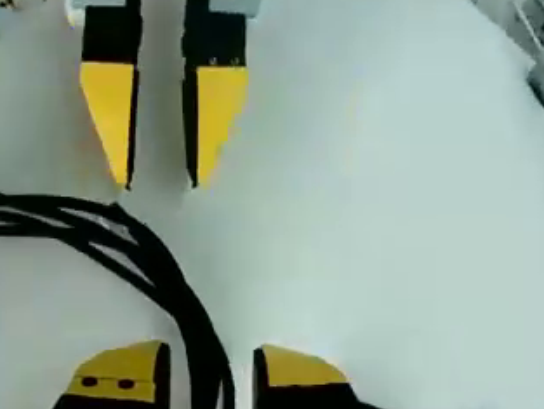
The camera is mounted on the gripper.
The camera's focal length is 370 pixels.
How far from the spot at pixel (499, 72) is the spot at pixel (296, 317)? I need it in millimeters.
392 millimeters
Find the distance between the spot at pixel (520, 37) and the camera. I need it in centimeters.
125.5 centimeters
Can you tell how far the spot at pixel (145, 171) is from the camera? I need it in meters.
0.157 meters
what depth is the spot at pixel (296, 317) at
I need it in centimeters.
15.8 centimeters
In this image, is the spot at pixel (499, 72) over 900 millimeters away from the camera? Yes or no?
No
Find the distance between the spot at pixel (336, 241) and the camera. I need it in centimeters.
18.1 centimeters
